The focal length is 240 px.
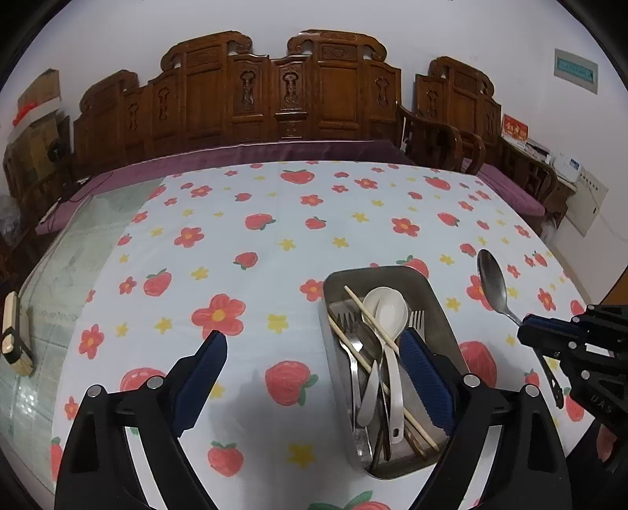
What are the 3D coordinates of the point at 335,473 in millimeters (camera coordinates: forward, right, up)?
(158, 20, -187)

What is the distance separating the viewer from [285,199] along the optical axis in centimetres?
46.4

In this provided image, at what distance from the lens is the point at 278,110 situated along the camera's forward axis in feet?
3.381

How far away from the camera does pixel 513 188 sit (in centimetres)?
91.5

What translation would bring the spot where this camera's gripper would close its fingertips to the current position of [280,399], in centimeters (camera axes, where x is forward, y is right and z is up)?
(7.9, -3.3, -9.6)

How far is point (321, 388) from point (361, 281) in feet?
0.415

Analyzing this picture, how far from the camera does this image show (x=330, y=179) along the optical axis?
0.537m

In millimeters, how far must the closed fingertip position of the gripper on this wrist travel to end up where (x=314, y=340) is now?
136

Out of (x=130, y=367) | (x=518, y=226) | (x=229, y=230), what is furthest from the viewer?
(x=518, y=226)

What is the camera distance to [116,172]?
38.18 inches

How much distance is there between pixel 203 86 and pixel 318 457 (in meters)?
1.454

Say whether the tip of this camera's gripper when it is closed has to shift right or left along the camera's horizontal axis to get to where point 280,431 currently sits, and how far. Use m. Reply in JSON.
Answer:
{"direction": "left", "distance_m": 0.031}

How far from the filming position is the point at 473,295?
1.006 feet

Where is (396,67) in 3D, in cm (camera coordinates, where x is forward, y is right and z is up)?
(93.6, 45.9, 110.2)

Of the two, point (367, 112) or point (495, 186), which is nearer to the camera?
point (495, 186)

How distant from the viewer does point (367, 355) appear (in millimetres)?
234

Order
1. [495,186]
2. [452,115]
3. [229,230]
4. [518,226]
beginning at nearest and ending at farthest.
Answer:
1. [229,230]
2. [518,226]
3. [495,186]
4. [452,115]

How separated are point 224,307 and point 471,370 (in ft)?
1.035

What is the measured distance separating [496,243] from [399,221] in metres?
0.230

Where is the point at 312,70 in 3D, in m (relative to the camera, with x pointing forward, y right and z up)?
(0.931, -0.006, 1.000)

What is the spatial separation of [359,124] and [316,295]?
3.757 feet

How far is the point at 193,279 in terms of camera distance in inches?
12.31

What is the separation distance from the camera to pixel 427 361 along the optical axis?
8.6 centimetres

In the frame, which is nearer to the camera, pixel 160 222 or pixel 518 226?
pixel 160 222

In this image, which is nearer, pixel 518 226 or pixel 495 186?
pixel 518 226

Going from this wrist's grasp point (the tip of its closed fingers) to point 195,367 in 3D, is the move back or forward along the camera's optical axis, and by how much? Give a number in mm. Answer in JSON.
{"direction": "back", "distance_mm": 49}

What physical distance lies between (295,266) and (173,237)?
235mm
